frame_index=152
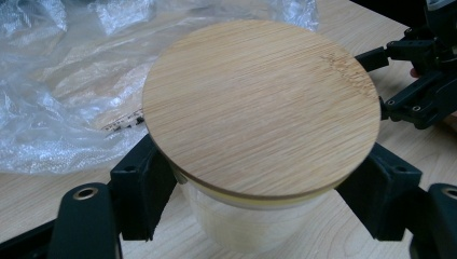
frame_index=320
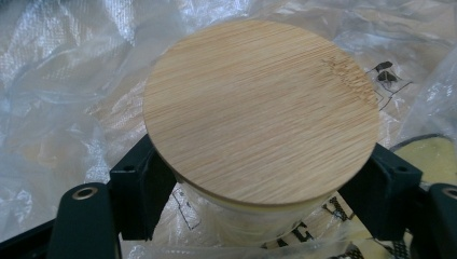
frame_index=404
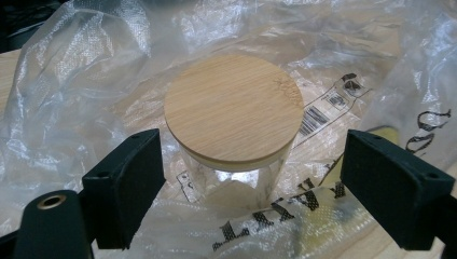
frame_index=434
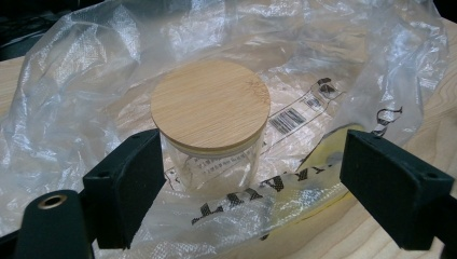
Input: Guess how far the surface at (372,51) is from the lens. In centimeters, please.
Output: 24.5 cm.
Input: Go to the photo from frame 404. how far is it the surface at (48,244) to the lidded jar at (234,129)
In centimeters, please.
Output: 7.4 cm.
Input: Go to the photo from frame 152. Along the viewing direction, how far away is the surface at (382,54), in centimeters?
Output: 27.6 cm.
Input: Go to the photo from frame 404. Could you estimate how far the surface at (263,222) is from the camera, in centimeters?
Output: 10.5 cm.
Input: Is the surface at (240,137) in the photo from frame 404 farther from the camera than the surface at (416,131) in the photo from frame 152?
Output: No.
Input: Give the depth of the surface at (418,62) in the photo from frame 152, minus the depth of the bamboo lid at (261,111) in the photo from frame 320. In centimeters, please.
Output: 18.6 cm.
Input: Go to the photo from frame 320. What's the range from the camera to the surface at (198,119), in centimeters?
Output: 5.9 cm.
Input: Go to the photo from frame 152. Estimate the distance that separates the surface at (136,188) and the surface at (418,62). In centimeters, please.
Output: 30.4 cm.
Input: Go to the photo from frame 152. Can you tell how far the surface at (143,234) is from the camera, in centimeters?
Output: 7.1 cm.
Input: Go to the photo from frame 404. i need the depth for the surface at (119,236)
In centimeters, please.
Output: 6.7 cm.
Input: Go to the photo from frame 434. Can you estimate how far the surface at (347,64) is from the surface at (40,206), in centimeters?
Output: 34.7 cm.
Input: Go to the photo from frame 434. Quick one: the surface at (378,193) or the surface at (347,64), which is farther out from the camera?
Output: The surface at (347,64).
